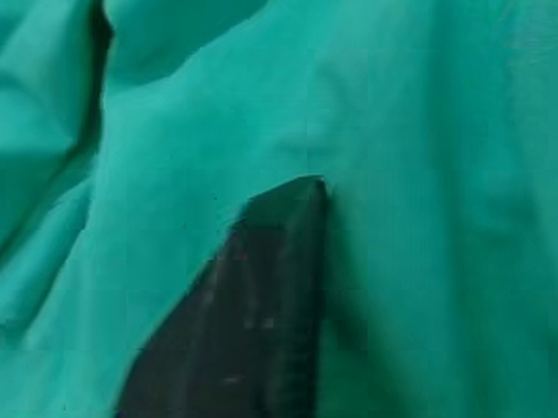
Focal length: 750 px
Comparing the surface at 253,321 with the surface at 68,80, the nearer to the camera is the surface at 253,321.
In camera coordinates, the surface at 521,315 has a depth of 85 mm.
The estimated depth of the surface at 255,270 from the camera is 77 mm.
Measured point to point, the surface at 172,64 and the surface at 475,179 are 58 mm apart.
